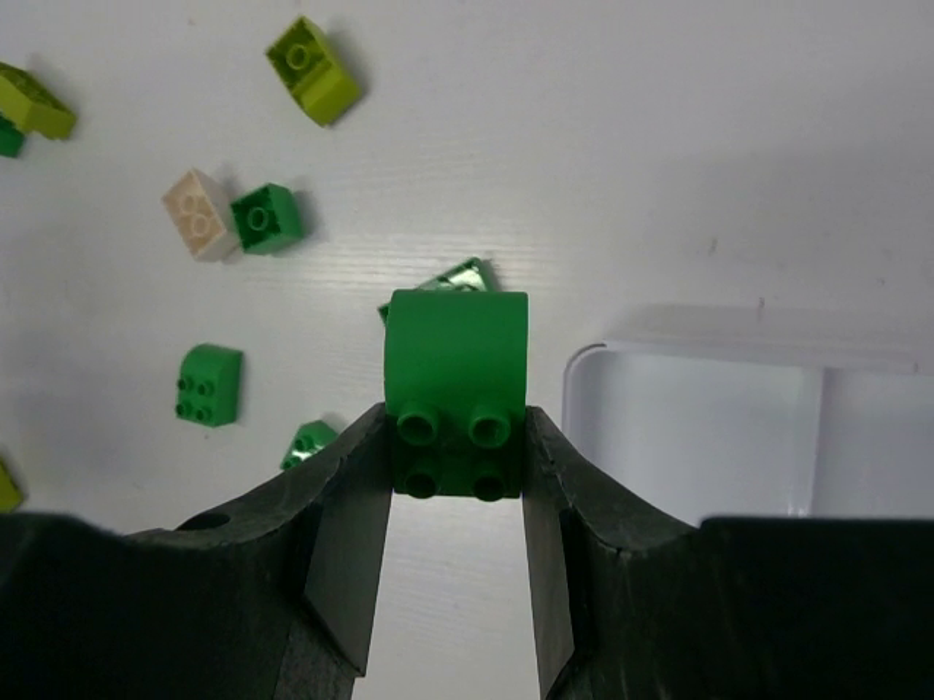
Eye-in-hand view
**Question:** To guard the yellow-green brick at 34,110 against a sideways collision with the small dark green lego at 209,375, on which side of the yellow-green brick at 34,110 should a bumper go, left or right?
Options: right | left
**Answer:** right

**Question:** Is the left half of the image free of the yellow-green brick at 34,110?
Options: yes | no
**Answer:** no

